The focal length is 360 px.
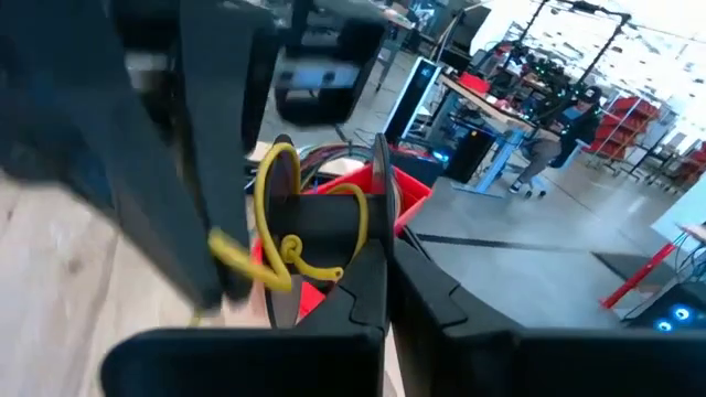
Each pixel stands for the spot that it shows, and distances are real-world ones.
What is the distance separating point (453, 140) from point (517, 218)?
3.202ft

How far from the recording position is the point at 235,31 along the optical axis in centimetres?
9.0

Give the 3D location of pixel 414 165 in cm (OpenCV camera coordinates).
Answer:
(45.0, -21.8, 254.7)

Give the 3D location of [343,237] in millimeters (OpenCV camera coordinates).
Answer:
(-3, 14, 118)

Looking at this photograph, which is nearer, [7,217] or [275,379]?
[275,379]

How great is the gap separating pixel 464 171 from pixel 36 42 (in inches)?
145.70

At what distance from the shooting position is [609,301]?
256.9 centimetres

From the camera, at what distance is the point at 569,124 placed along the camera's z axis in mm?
3499

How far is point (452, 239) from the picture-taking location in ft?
8.392

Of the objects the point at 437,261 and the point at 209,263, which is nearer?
the point at 209,263

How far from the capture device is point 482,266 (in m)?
2.430

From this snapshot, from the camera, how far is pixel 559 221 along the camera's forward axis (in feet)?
12.328

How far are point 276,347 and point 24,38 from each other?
0.093 meters

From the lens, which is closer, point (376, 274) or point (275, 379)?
point (275, 379)

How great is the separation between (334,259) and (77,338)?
0.999 feet

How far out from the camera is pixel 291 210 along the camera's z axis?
125 mm

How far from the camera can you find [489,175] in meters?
3.532

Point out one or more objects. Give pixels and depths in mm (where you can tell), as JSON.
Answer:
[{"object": "knot", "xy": [289, 248], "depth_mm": 116}, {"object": "cord", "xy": [363, 222]}]
